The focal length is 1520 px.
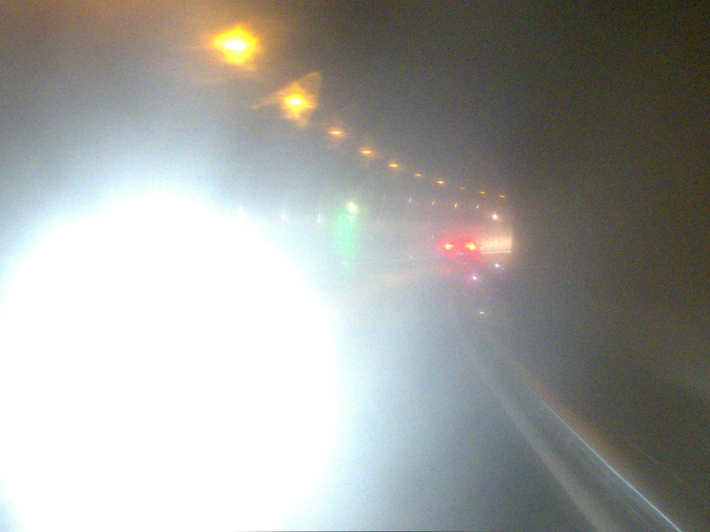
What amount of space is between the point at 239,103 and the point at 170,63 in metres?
9.88

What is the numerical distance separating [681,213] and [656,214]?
3.50 feet

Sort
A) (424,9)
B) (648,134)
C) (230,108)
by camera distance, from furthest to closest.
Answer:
1. (230,108)
2. (424,9)
3. (648,134)

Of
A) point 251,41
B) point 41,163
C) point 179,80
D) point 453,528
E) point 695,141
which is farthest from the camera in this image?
point 179,80

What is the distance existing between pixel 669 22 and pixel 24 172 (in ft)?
58.1

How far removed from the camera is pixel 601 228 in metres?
21.8

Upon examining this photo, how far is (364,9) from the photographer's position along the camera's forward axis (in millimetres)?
23361

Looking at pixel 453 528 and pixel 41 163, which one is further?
pixel 41 163

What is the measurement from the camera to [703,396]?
12999 mm

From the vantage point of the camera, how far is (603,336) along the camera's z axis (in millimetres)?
19963

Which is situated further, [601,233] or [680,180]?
[601,233]

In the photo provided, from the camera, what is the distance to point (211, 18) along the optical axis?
2418 centimetres

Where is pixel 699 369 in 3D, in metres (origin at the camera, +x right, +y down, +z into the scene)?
(3.08, 0.92, 13.62)

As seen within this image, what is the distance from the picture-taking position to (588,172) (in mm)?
23673

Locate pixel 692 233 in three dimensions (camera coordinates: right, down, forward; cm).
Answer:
(329, -31, 1483)

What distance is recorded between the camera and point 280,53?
29068 mm

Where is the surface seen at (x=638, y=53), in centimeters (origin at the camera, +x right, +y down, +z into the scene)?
(307, -228, 1642)

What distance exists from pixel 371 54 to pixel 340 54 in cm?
73

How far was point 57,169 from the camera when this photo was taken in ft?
106

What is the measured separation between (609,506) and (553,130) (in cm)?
2023

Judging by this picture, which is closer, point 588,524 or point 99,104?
point 588,524

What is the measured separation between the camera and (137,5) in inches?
902

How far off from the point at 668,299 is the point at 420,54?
46.4 ft
